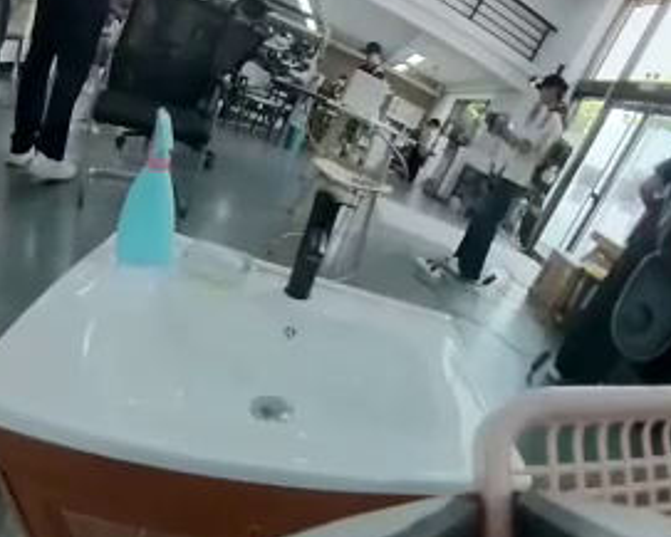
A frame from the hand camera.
1. Work out how far the surface at x=461, y=115 is from the camera's viewpoint. Give it in feet.
19.7 ft.
2. depth from camera for the sink near x=144, y=387
Give it in feet.
1.3 ft.
3. Give me the direct distance from the surface at x=162, y=327 to the sink near x=144, y=387. Give it in feet.
0.3 ft.
4. What's the 3D distance the surface at x=449, y=261 to the surface at x=461, y=335 (feet)?
3.4 ft.
5. what depth is the surface at x=229, y=144 at
Give it in feet.
11.7 ft.
6. Depth to the surface at x=461, y=335, please. Give it in feet.
5.9 ft.
7. Is the surface at x=449, y=261 nearer to the point the photo was taken from than the surface at x=162, y=327?
No.
